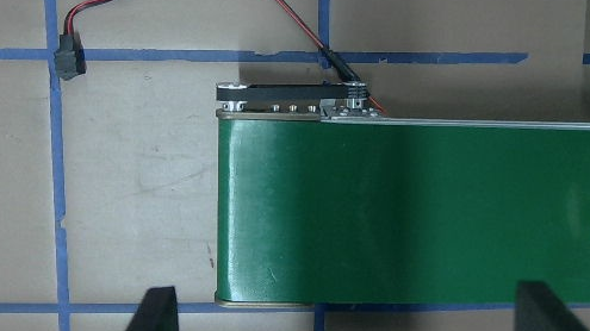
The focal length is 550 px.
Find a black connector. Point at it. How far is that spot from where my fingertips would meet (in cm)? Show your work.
Where the fingertips would meet: at (341, 296), depth: about 16.0 cm
Black connector: at (69, 57), depth: about 47.2 cm
Forward = object depth - fingertip depth = 47.2 - 16.0 = 31.2 cm
Right of the fingertips: about -20.8 cm
Down from the fingertips: about -9.3 cm
Straight-line distance = sqrt(forward^2 + right^2 + down^2) = sqrt(31.2^2 + (-20.8)^2 + (-9.3)^2) = 38.6 cm
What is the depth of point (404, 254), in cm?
44.3
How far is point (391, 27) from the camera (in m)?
0.49
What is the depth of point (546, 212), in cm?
44.5
